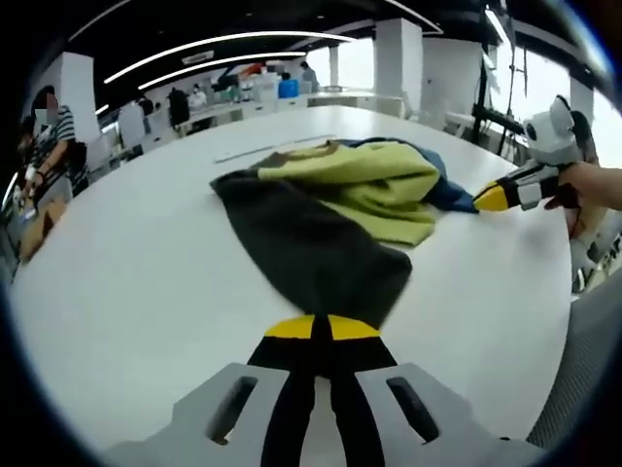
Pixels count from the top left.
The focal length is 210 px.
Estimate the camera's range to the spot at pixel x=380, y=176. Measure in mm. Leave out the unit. 190
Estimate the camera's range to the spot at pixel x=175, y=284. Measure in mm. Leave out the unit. 151
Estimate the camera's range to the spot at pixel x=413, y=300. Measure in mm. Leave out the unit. 138
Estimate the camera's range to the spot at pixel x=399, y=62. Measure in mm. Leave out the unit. 2617
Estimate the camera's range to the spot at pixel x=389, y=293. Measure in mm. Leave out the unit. 134
